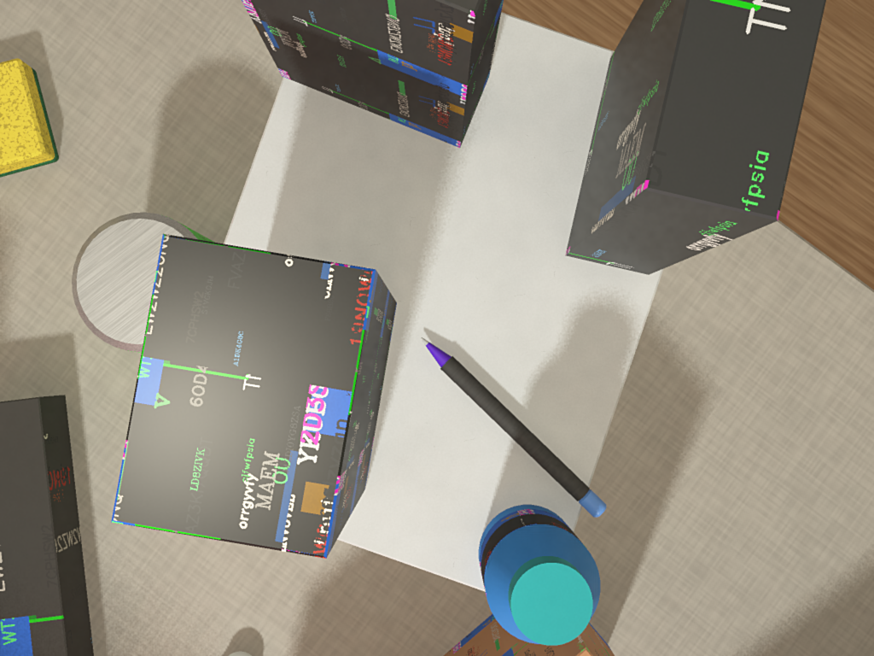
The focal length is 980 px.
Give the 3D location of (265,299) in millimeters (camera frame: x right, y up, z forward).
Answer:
(-51, 9, 293)

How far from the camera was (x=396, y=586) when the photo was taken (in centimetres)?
61.7

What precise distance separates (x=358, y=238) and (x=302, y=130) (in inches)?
2.26

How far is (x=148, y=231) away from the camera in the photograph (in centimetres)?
51.5

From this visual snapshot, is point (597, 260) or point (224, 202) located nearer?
point (597, 260)

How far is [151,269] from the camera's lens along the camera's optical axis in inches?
20.24

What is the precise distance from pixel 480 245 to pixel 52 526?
0.314 m

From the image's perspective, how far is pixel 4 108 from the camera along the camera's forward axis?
60.3 centimetres

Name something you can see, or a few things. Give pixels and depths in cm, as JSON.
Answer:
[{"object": "box", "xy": [254, 396], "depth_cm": 29.2}, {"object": "bottle", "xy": [538, 576], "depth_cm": 35.8}]

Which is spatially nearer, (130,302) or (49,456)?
(130,302)

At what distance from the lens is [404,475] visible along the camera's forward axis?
1.489ft

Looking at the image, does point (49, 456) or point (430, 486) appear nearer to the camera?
point (430, 486)

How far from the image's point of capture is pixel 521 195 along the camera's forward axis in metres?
0.459

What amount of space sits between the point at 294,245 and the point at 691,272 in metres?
0.283

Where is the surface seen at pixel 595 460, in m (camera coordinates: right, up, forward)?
(0.073, -0.061, 0.454)

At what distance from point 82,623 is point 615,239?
42.2cm

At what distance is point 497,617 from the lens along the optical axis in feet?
1.263

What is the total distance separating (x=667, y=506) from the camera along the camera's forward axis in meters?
0.619
